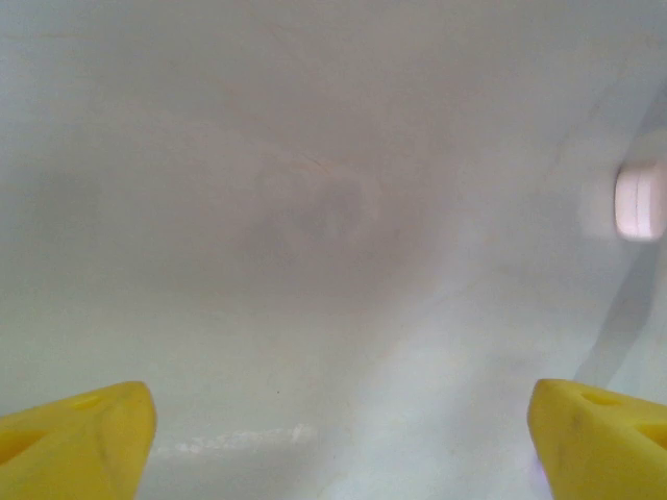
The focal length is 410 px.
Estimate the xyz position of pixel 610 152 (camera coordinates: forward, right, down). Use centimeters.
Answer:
(30.0, 20.4, -7.2)

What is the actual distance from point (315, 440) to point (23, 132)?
147mm

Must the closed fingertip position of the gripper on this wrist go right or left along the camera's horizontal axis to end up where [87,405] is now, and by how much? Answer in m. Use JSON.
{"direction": "left", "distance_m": 0.050}

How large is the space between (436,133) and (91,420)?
0.571 ft

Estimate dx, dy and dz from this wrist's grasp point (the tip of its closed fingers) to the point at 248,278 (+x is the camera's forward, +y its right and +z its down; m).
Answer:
(0.053, -0.032, -0.024)

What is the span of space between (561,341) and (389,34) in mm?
234

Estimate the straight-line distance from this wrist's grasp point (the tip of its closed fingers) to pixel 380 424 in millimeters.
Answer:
110

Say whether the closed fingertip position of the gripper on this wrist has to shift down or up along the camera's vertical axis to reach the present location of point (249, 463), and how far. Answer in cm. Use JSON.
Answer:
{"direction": "down", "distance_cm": 4.6}

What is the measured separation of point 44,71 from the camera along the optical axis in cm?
10.8

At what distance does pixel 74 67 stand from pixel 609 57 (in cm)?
32.8

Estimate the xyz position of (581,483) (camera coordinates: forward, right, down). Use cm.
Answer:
(7.6, 4.6, 4.4)

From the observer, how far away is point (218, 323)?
0.141 m

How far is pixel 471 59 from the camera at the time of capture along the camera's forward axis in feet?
0.666

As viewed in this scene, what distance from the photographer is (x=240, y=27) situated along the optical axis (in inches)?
5.36

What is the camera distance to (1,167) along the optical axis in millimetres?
104

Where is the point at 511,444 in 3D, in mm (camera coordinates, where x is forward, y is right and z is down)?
(259, 113, 124)

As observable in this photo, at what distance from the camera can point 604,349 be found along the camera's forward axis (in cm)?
32.8

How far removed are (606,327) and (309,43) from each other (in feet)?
1.043

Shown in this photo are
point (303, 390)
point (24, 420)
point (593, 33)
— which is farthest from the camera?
point (593, 33)

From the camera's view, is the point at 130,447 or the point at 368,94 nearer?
the point at 130,447

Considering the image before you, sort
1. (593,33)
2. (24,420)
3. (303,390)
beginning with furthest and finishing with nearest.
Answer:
(593,33)
(303,390)
(24,420)

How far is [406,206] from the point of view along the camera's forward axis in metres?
0.187

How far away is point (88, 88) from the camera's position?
113 millimetres

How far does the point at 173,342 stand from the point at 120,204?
47 mm

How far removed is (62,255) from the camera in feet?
0.372

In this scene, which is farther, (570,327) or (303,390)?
(570,327)
